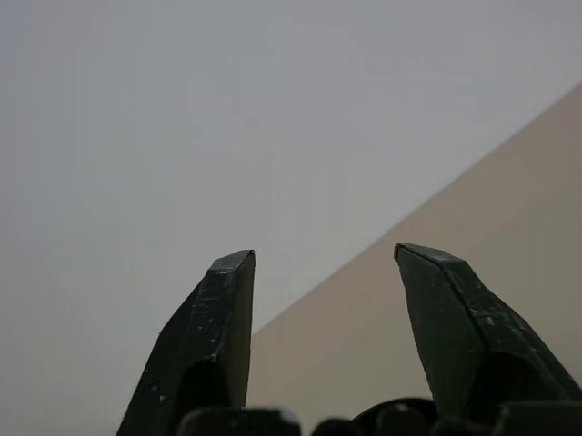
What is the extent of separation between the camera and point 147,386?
6.1 cm

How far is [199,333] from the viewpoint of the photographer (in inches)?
2.50

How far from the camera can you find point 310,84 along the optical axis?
1.570 feet

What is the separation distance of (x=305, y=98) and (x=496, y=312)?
0.45 m

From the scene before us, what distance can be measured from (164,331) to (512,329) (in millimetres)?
63

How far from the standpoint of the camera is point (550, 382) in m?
0.06

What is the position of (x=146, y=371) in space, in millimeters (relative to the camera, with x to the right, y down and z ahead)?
(-25, 26, 61)

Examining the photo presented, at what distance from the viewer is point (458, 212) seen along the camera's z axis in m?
0.44

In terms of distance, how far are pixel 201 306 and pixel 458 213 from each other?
43.3cm

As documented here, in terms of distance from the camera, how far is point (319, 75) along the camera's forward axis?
477mm

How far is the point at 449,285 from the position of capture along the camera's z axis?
7.2 centimetres

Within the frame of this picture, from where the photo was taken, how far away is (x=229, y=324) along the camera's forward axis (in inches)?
2.60

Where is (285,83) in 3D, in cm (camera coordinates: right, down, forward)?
(-0.8, -18.2, 47.5)

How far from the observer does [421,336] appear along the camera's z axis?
3.43 inches

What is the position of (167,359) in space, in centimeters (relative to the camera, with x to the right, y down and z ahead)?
(-2.1, 2.4, 6.2)

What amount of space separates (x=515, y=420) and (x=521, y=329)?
0.02 m

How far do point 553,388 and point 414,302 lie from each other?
0.115 ft

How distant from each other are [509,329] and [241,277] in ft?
0.18
